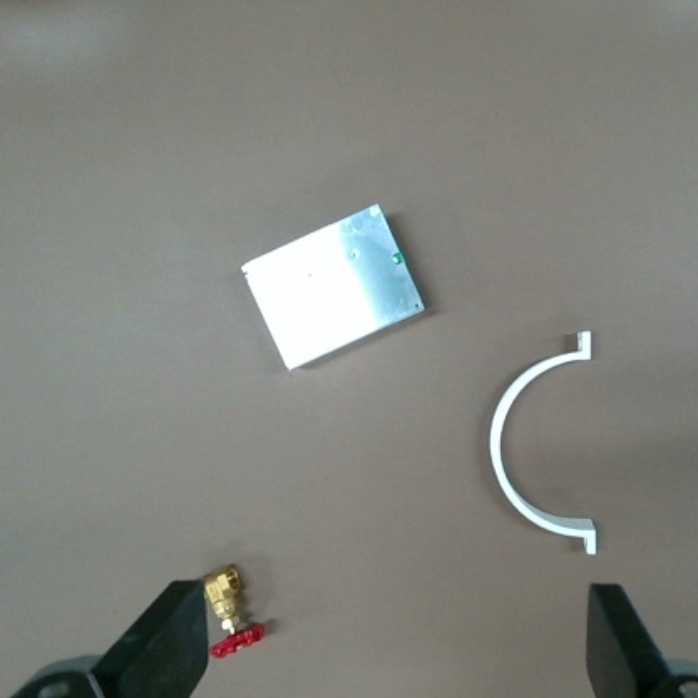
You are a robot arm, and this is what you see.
The side of the gripper that the white curved plastic hook at pixel (571, 526) is on is the right.
The z-distance from the camera to the white curved plastic hook at pixel (571, 526) is 58.3 centimeters.
